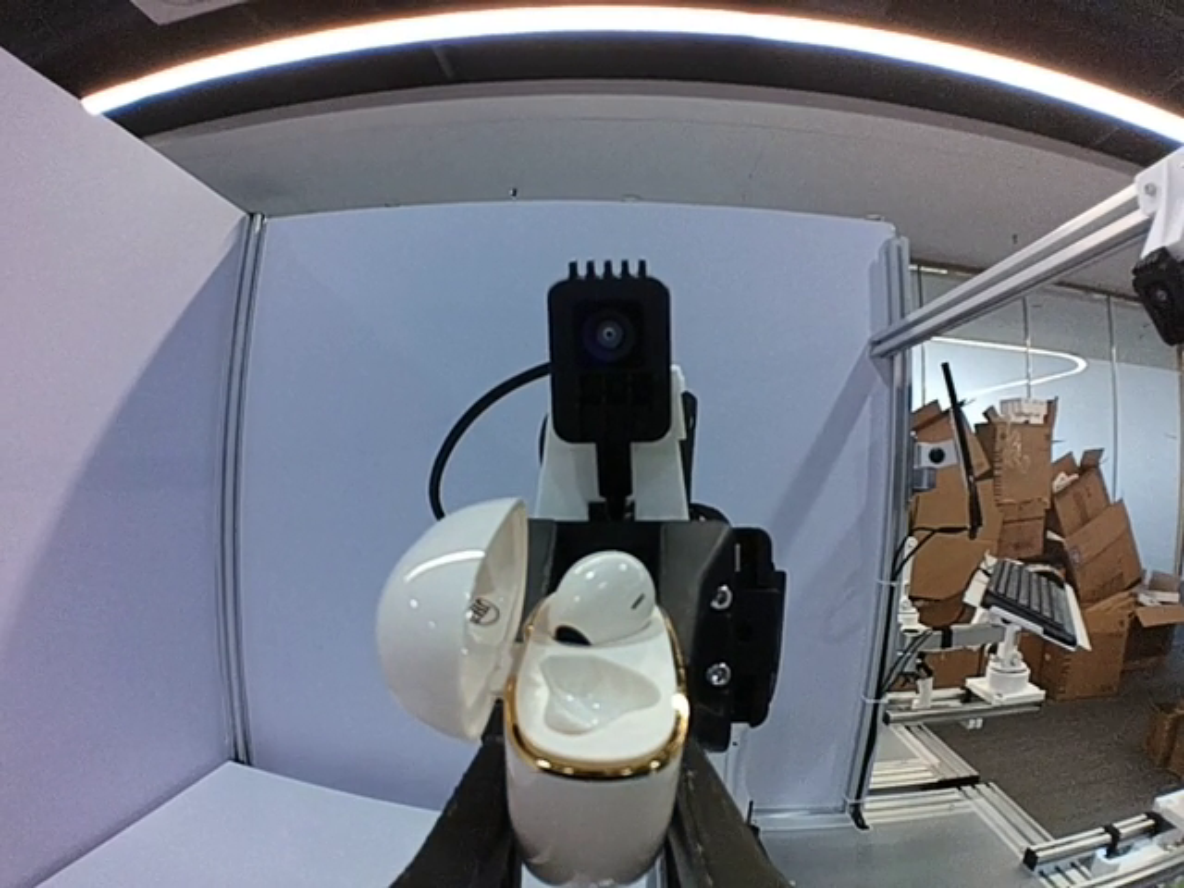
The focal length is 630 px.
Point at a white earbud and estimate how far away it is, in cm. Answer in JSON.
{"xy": [602, 602], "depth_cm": 8.7}
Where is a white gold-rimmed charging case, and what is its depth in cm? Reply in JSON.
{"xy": [598, 716], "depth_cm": 7.1}
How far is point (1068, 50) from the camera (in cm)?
160.4
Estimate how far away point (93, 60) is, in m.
1.938
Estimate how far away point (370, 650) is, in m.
0.901
